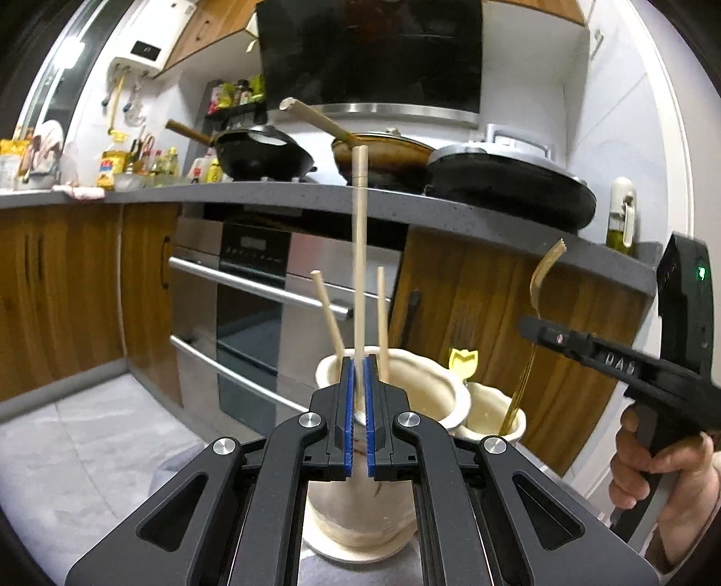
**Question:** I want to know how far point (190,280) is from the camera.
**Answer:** 23.5 inches.

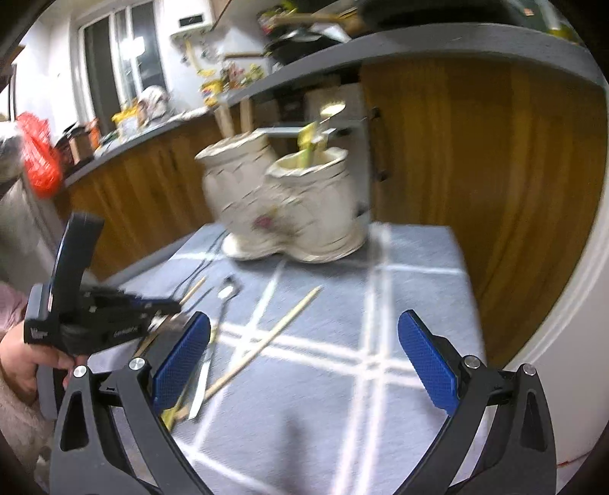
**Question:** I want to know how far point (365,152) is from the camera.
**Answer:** 17.7 inches.

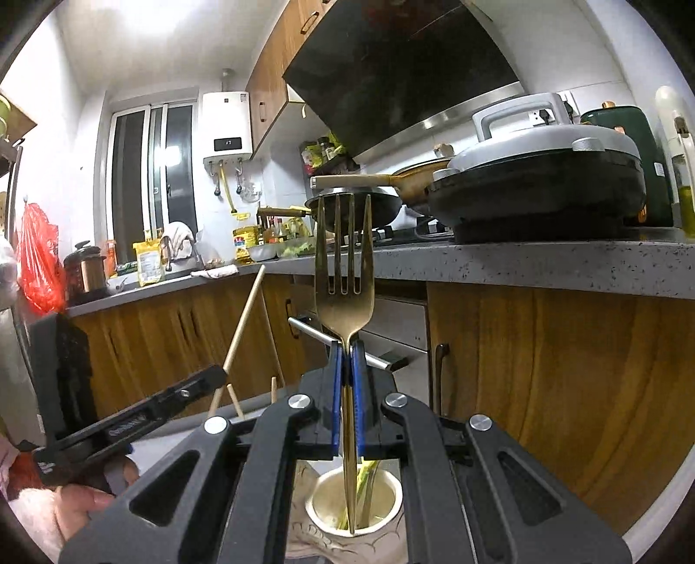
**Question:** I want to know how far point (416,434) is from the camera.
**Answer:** 2.5 inches.

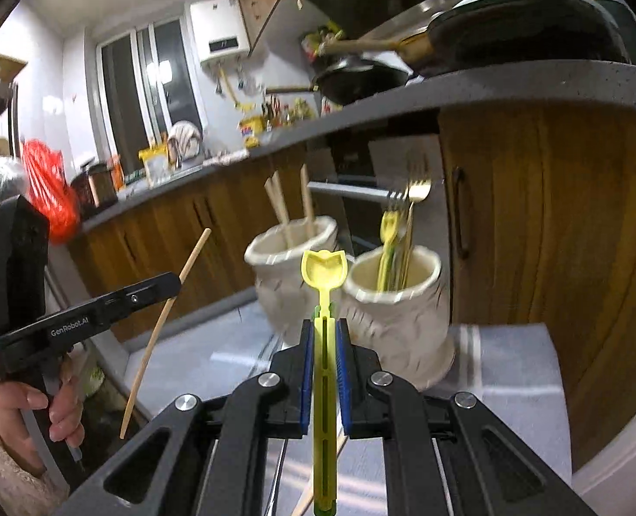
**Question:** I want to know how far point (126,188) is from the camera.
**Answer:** 55.3 inches.

